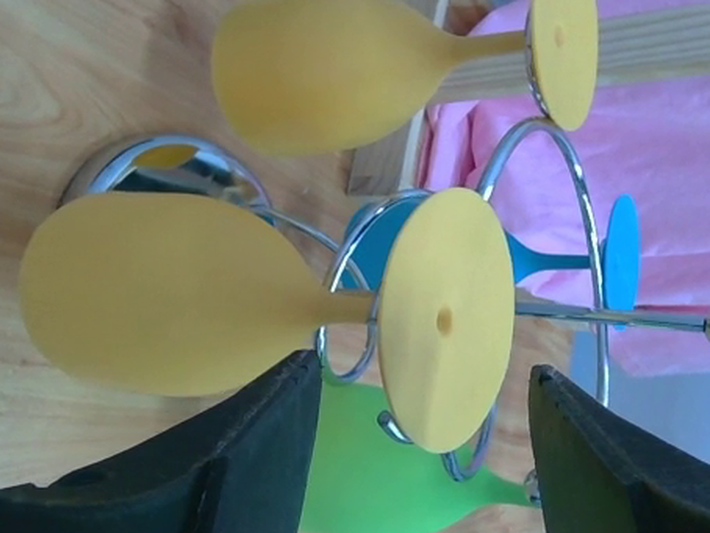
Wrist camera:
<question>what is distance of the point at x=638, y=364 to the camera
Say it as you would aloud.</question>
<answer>Six hundred forty-two millimetres.</answer>
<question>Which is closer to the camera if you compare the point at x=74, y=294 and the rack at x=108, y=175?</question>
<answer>The point at x=74, y=294.</answer>
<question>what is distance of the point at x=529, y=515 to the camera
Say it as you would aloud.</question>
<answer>Eight hundred seventy-one millimetres.</answer>
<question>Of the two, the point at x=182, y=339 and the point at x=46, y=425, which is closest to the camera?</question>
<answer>The point at x=182, y=339.</answer>
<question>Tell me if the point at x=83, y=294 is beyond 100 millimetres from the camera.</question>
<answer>Yep.</answer>
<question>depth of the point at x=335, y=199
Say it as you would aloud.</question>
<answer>Five hundred two millimetres.</answer>
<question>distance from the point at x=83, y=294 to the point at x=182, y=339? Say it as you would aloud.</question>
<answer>Forty-three millimetres.</answer>
